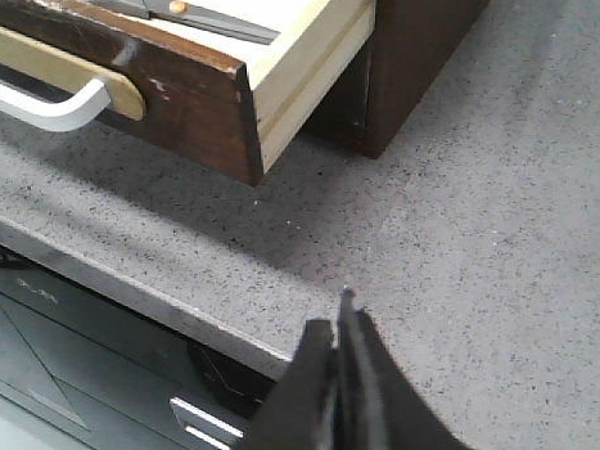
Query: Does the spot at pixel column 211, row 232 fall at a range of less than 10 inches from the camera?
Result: Nope.
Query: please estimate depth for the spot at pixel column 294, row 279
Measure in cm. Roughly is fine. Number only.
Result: 42
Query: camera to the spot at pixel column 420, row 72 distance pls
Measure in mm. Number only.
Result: 486
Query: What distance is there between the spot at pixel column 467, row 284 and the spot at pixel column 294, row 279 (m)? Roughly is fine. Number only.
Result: 0.11
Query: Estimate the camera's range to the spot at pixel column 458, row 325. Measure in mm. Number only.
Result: 396
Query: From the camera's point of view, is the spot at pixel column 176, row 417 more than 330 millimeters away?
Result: Yep.
